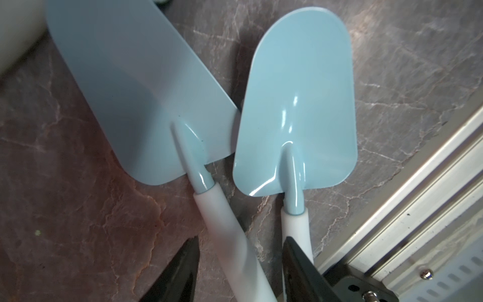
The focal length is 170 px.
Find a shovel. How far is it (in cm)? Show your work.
Location: (166, 114)
Edge pixels: (129, 174), (229, 98)
Apparent span = sqrt((229 - 129)^2 + (174 - 98)^2) = 126 px
Physical span ≈ 7.8 cm
Distance = focal length * physical span / apparent span = 170 * 7.8 / 126 = 10.5 cm
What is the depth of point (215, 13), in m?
0.083
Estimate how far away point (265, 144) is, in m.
0.096
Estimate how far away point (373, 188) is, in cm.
12.0
